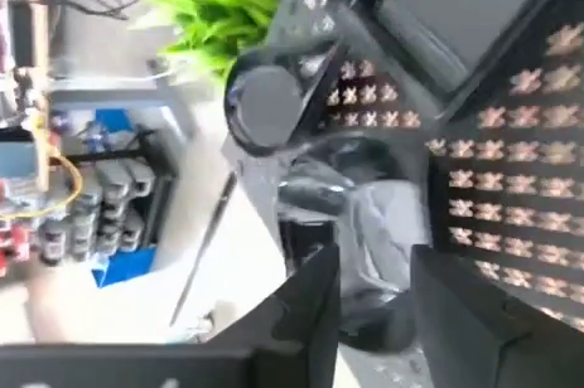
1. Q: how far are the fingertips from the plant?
23.0 centimeters.
